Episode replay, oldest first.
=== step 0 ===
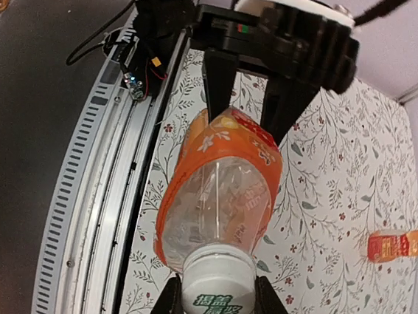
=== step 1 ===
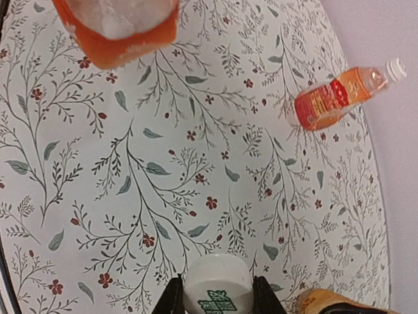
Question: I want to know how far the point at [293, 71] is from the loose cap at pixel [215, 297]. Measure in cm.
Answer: 44.1 centimetres

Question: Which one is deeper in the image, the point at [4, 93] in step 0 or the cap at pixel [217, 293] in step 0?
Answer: the point at [4, 93] in step 0

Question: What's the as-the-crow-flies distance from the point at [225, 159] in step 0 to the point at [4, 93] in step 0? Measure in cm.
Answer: 46.5 centimetres

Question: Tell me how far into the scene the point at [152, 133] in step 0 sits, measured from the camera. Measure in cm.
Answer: 40.6 centimetres

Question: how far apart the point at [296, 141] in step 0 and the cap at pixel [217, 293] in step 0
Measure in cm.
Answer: 43.3 centimetres

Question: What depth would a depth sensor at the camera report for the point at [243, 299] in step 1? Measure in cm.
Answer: 8.2 centimetres

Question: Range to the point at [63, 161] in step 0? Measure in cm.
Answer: 35.1 centimetres

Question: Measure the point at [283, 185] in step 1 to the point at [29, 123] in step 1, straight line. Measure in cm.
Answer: 36.9 centimetres

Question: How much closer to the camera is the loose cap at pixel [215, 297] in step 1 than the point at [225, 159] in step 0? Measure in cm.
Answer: 4.1 centimetres

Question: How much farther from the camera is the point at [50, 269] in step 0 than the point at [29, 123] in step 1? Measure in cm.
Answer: 4.4 centimetres

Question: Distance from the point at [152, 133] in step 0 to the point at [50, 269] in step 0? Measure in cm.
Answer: 27.4 centimetres

